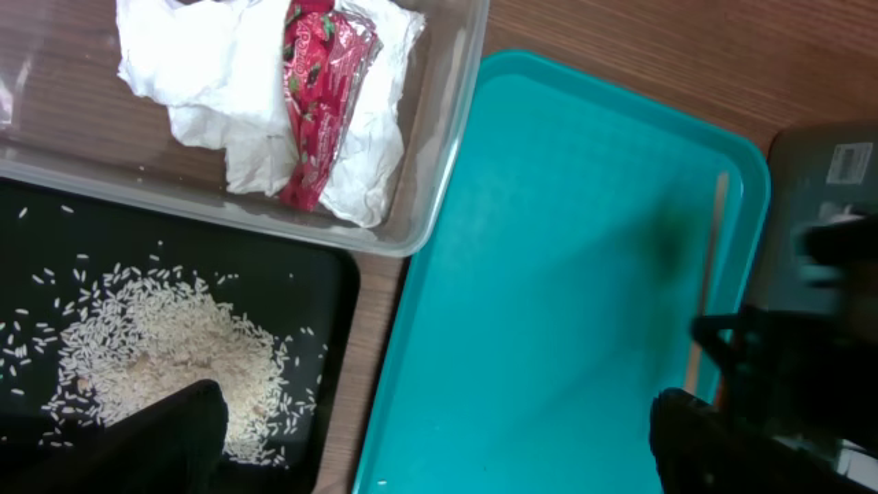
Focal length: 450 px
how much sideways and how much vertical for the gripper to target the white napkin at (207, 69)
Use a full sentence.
The end effector points straight at the white napkin at (207, 69) after shifting 15.1cm to the left and 5.0cm up.
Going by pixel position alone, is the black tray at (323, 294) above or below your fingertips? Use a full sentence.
The black tray at (323, 294) appears above the fingertips in the image.
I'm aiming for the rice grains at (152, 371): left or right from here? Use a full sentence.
With the gripper as reference, the rice grains at (152, 371) sit to the left.
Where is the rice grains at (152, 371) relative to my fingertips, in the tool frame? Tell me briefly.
You'd move 19.7cm to the left, 13.7cm down and 16.4cm forward.
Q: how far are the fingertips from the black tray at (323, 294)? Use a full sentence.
The distance separating the black tray at (323, 294) from the fingertips is 25.0cm.
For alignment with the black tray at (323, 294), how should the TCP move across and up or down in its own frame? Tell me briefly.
You'd move 8.6cm to the left and 10.4cm down.
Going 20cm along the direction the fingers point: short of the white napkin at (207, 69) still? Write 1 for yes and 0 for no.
1
